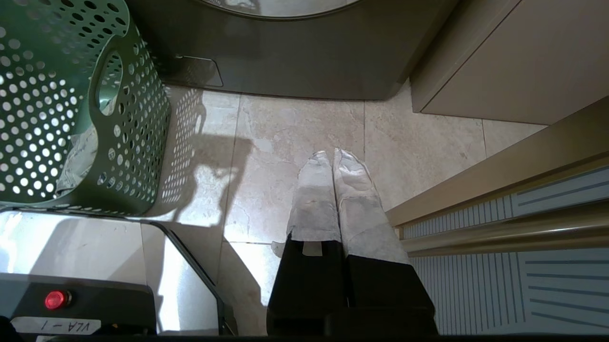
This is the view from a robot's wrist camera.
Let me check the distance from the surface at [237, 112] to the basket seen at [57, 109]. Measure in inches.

15.7 inches

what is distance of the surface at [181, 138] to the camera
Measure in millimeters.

772 millimeters

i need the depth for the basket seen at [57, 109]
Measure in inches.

26.9 inches

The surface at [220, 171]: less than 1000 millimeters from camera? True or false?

True

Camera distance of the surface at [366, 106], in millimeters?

828 millimeters

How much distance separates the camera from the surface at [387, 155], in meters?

0.795 meters

